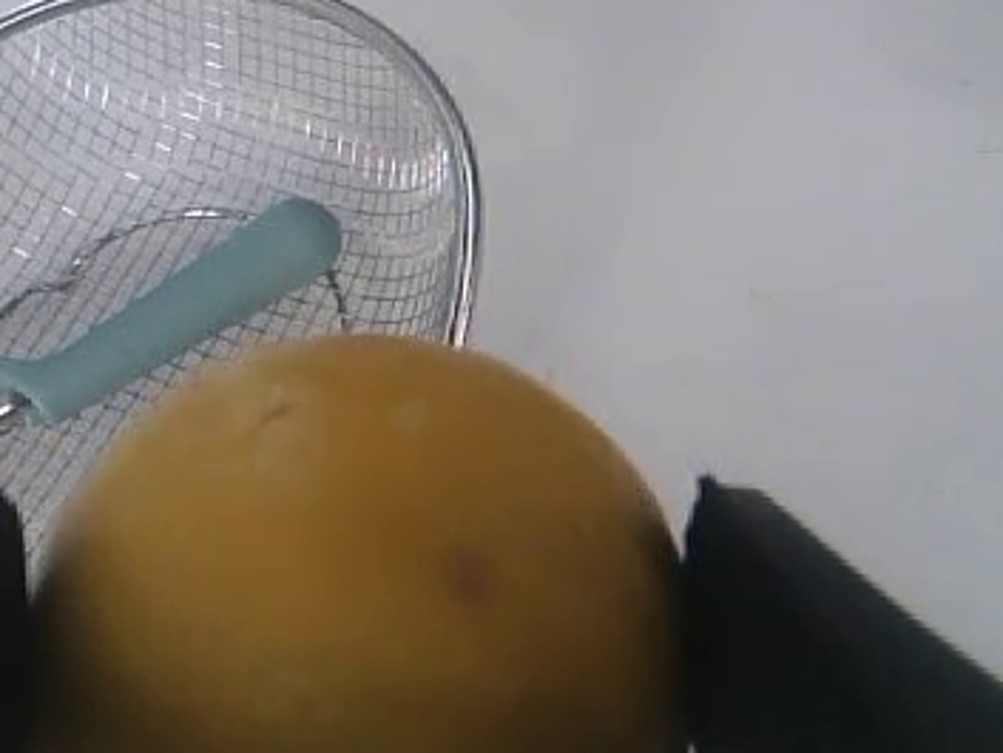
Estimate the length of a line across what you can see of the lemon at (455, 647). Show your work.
Physical size: about 5.0 cm
Opposite edges: (44, 647), (677, 647)
Size in pixels = 677 - 44 = 633 px
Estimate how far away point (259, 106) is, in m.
0.408
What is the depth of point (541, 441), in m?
0.113
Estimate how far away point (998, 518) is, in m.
0.335
